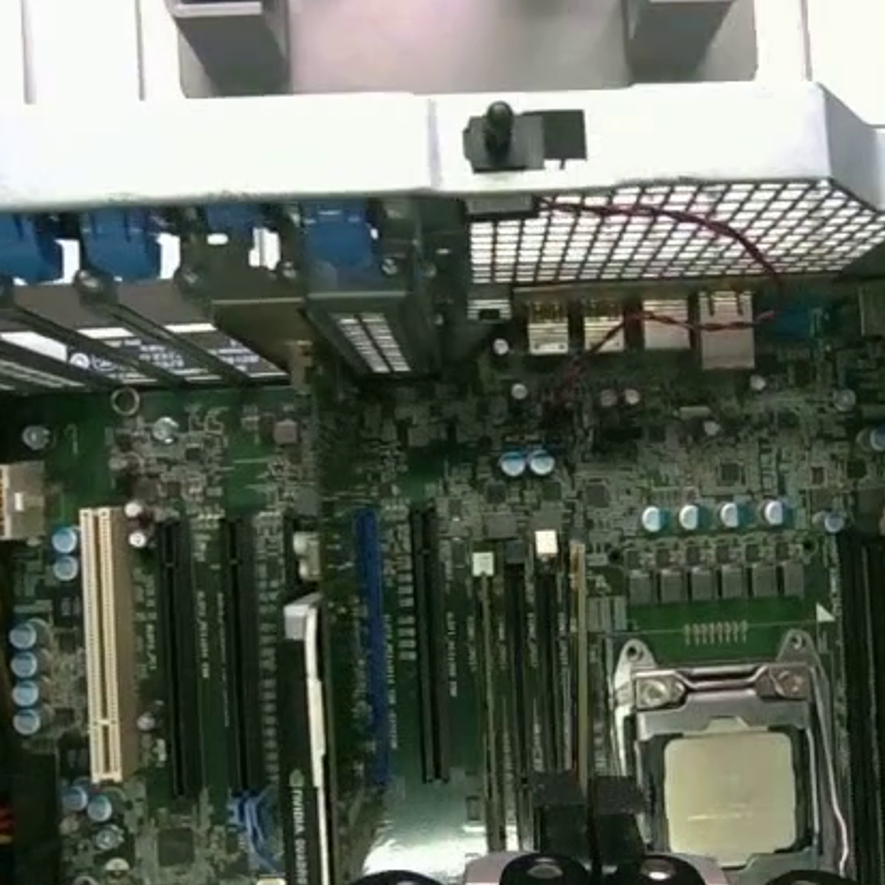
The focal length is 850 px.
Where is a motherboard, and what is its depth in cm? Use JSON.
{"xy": [331, 605], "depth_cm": 21.5}
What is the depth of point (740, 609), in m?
0.29
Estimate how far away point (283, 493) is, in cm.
28.1
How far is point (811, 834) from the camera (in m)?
0.28
